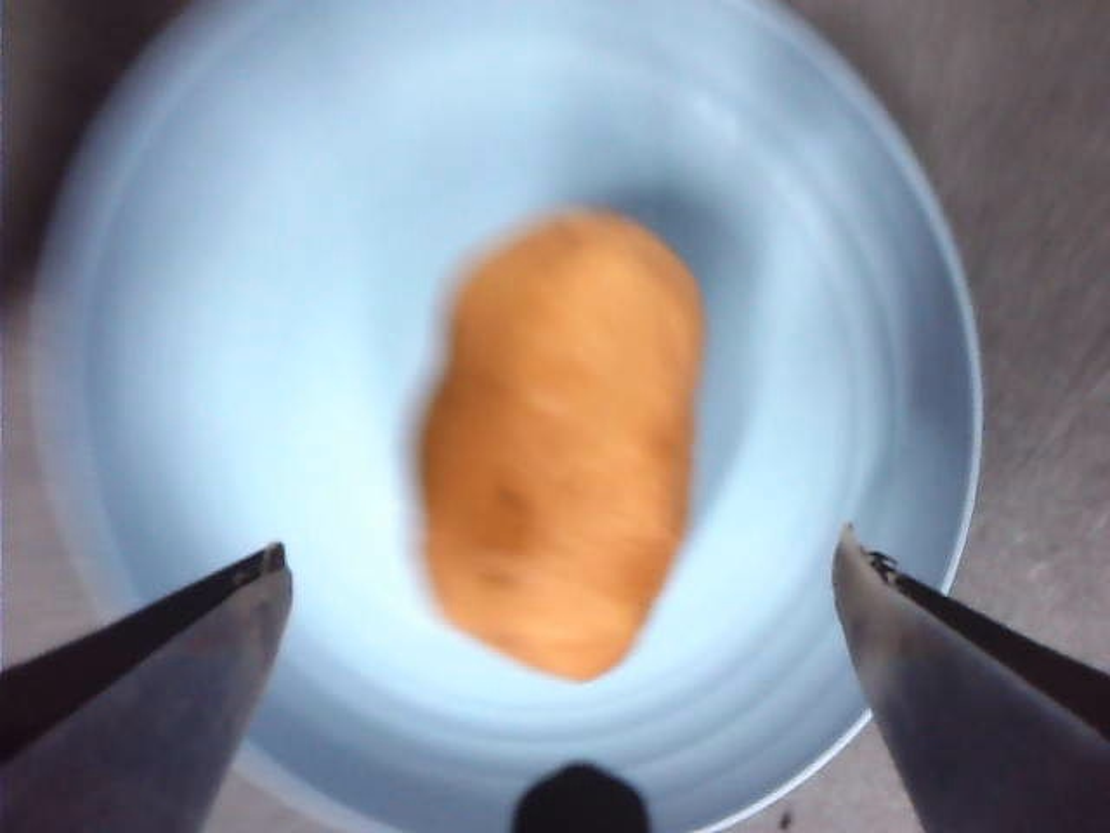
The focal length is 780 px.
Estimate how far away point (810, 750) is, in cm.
18.3
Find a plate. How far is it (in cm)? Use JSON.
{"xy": [174, 347], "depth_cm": 18.8}
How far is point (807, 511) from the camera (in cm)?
19.1
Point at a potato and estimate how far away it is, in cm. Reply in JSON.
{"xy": [561, 441], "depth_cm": 14.4}
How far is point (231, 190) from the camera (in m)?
0.182
